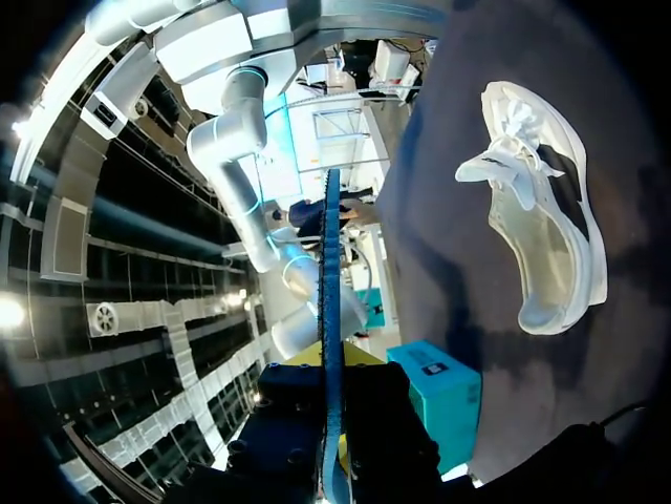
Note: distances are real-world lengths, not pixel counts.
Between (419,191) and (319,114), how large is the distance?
305.2cm

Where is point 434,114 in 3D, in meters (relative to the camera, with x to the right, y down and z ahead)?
(0.219, -0.309, 0.373)

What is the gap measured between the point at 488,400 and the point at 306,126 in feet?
11.883

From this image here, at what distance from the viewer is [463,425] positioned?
0.324 m

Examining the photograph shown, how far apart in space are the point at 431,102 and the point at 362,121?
3073mm

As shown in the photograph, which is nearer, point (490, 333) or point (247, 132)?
point (490, 333)

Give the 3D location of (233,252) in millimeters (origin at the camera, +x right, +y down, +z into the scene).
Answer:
(-3086, -142, 6346)

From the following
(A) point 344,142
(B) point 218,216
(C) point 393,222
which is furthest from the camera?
(B) point 218,216

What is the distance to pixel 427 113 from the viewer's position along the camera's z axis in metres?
0.401

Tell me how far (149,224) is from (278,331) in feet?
15.411

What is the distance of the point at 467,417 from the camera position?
327mm

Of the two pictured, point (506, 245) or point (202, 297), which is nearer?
point (506, 245)

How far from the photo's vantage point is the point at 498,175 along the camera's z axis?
0.114m

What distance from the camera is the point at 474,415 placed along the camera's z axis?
327 mm

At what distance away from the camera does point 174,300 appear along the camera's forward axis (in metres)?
4.176

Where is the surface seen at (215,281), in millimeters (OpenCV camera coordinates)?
(-3472, 727, 5849)

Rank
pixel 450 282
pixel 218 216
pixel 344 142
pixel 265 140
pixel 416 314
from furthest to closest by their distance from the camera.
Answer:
pixel 218 216 > pixel 344 142 > pixel 416 314 > pixel 450 282 > pixel 265 140

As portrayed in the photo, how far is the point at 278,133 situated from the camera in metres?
1.670

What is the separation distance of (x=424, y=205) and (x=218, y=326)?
654.4 cm

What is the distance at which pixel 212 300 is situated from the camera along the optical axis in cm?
553.8

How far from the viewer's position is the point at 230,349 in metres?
5.827

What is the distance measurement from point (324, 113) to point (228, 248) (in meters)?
5.013
